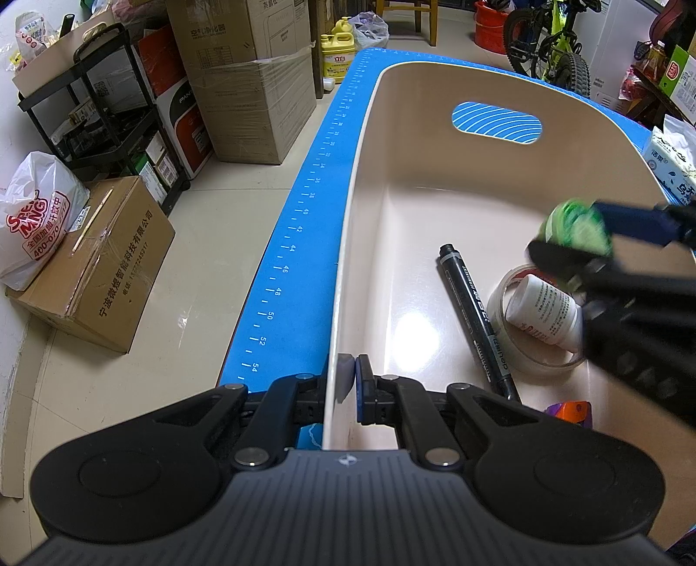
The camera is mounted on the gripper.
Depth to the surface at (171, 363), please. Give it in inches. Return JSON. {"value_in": 26.6}
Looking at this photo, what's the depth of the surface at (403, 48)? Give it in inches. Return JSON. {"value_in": 58.1}
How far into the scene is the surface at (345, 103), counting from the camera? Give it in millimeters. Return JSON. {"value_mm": 362}
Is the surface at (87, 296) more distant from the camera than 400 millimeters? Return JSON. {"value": true}
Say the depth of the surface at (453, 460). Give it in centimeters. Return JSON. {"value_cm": 5.6}
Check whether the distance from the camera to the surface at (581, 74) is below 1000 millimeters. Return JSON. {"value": true}
